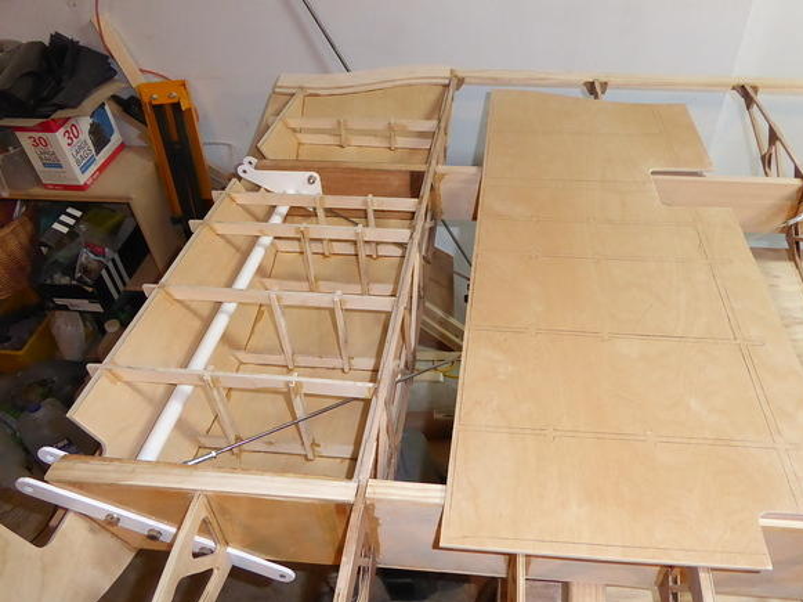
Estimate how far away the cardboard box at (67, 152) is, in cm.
189.0
